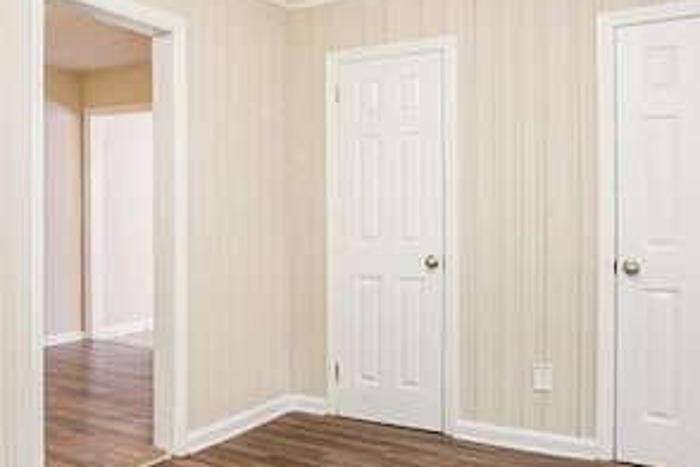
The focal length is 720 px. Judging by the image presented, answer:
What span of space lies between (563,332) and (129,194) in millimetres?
5017

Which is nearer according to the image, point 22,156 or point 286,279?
point 22,156

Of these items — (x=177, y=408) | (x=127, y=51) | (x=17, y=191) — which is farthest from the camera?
(x=127, y=51)

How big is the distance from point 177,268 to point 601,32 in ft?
7.65

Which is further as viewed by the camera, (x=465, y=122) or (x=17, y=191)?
(x=465, y=122)

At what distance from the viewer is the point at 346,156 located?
14.1 feet

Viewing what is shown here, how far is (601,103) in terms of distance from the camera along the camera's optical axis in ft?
12.0

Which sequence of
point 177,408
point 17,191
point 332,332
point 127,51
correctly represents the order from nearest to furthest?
point 17,191
point 177,408
point 332,332
point 127,51

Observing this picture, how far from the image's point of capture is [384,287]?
420 centimetres

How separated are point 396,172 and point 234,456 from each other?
1.77 meters

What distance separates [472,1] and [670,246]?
1.56m

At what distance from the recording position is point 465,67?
3963mm

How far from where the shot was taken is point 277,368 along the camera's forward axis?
434 centimetres

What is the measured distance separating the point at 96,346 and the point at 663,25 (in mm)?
5023

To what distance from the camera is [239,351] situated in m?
3.98

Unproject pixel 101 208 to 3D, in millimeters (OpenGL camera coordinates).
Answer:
(-2447, 243, -6822)

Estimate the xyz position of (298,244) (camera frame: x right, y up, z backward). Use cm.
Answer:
(-33, -7, -444)

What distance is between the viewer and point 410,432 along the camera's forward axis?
406 centimetres

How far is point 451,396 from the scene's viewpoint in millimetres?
4009

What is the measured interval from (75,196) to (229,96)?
3438 millimetres

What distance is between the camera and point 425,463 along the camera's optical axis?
355 centimetres

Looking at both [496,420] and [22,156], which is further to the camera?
[496,420]

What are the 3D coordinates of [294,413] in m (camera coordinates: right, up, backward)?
(-0.35, -1.08, -4.36)
